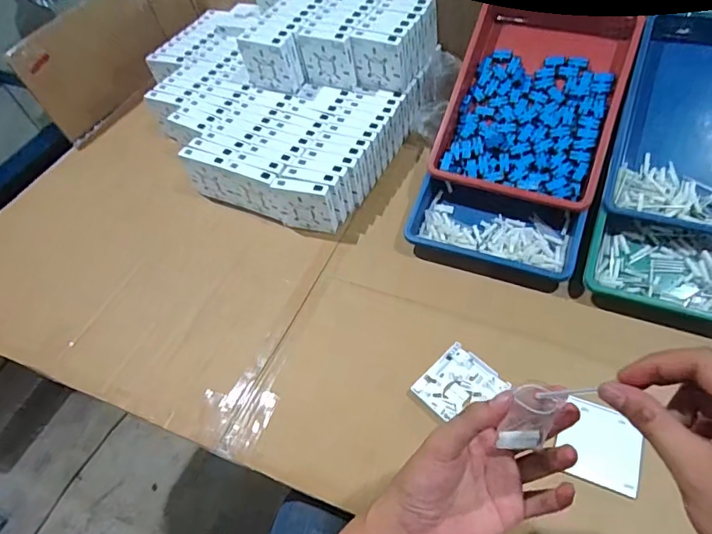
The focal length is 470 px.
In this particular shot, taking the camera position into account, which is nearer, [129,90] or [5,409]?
[129,90]

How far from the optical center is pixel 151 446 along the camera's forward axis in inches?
52.46

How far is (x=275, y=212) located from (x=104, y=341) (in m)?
0.293

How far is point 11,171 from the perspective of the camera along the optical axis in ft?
4.812

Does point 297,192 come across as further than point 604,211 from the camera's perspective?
Yes

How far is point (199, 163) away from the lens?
29.81 inches

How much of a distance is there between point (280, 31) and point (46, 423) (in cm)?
127.8

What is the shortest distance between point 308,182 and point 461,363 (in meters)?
0.332

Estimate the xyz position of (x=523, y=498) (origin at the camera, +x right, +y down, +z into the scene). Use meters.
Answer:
(0.129, 0.178, 0.354)

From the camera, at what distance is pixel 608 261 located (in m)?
0.613

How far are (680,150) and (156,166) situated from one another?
871 millimetres

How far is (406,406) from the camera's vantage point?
0.556m

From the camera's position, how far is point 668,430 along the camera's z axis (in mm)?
245

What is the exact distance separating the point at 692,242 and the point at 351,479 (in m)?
0.528

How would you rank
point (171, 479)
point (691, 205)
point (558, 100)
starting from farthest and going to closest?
point (171, 479), point (558, 100), point (691, 205)

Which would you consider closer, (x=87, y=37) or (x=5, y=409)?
(x=87, y=37)

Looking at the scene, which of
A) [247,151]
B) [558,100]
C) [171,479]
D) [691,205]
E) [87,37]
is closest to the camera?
[691,205]

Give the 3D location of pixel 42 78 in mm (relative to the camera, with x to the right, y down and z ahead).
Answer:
(-559, -338, 900)

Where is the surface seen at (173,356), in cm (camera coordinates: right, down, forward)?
(-23.9, 11.8, 64.9)

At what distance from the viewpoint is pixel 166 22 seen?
3.422ft

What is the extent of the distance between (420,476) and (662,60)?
0.674 m

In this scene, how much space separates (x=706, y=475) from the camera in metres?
0.225

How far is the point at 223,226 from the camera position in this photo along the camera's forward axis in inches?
31.72
